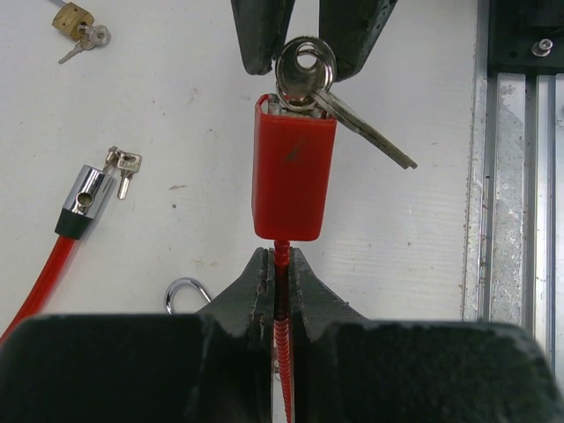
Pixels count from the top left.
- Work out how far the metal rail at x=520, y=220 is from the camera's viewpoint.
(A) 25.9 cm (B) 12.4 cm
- (A) 25.9 cm
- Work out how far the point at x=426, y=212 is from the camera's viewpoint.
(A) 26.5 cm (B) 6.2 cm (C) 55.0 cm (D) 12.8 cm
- (A) 26.5 cm
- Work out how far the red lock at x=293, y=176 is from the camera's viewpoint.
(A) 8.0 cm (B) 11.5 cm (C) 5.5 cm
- (A) 8.0 cm
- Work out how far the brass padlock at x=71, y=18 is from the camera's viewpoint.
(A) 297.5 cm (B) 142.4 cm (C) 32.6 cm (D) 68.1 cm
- (C) 32.6 cm
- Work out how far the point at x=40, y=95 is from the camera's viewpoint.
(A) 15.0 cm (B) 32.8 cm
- (B) 32.8 cm
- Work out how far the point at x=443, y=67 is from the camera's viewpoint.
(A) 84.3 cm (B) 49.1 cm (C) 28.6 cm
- (C) 28.6 cm
